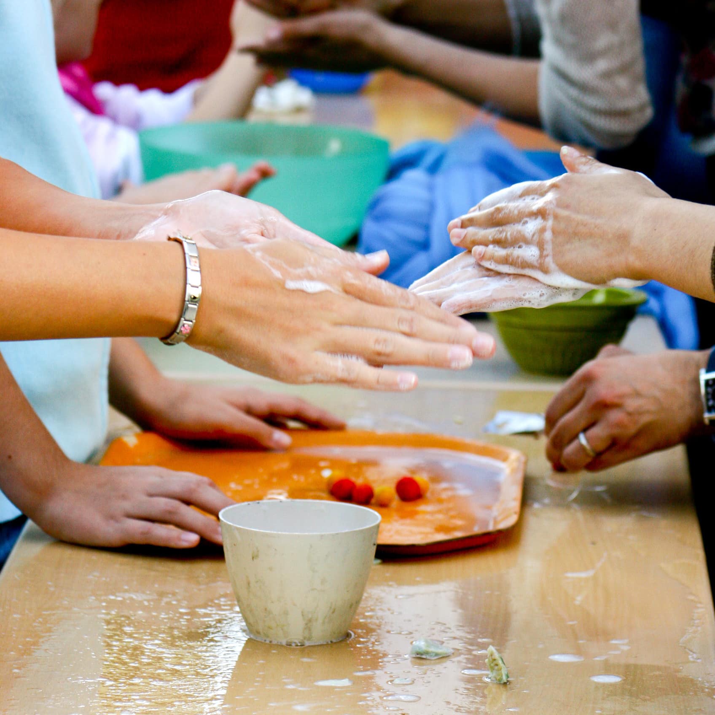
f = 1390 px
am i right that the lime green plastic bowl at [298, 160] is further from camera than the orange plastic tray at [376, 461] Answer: Yes.
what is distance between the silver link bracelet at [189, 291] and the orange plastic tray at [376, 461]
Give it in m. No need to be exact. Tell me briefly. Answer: It's about 0.4m.
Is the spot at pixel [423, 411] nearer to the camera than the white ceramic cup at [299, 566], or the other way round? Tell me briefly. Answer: The white ceramic cup at [299, 566] is closer.
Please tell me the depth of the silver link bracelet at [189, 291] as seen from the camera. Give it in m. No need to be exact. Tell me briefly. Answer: 0.9m from the camera.
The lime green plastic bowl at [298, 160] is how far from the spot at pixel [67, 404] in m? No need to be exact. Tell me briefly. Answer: It's about 0.7m.
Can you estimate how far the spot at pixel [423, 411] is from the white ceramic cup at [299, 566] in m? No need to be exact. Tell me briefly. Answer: About 0.5m apart.
